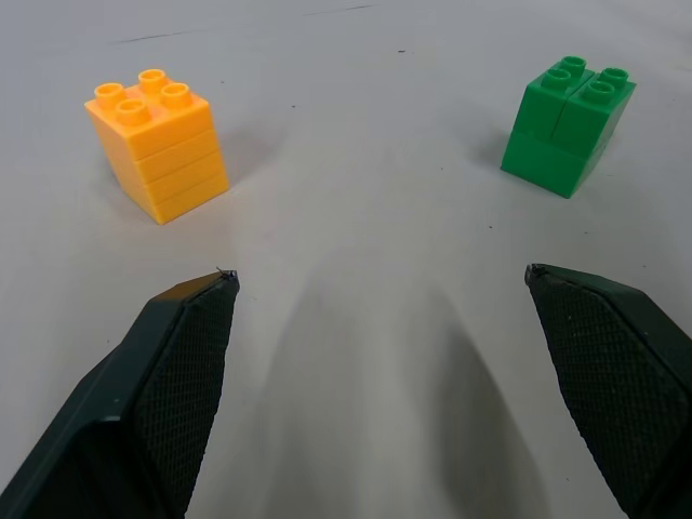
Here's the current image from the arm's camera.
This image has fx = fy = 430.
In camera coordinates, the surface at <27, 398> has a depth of 4 in.
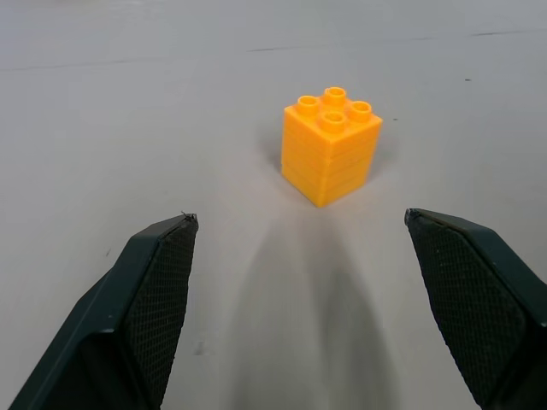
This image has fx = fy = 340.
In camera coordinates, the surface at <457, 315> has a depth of 3 in.
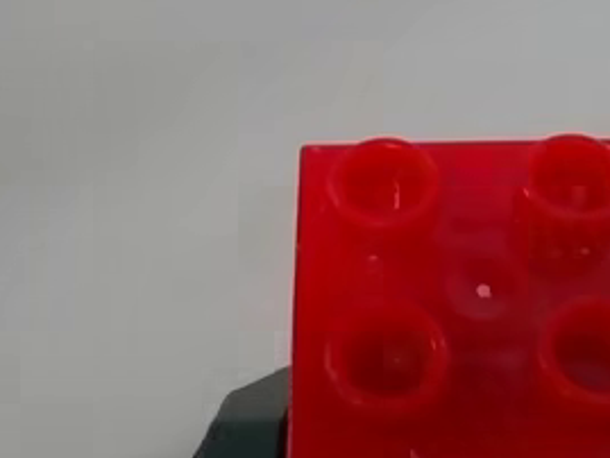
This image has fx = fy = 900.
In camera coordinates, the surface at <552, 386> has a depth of 3 in.
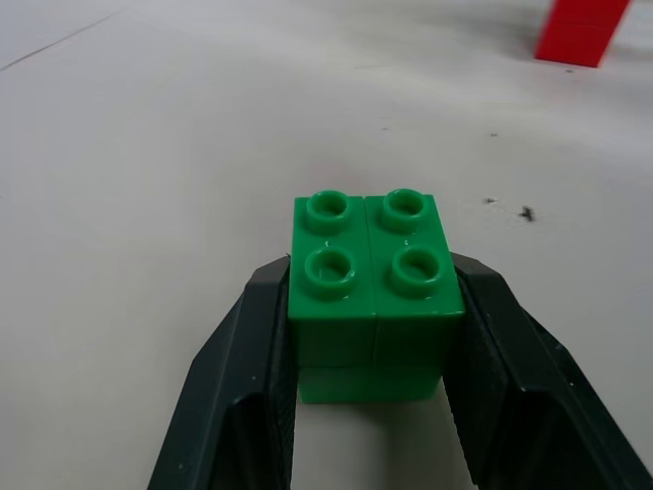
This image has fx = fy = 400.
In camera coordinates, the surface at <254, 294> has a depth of 3 in.
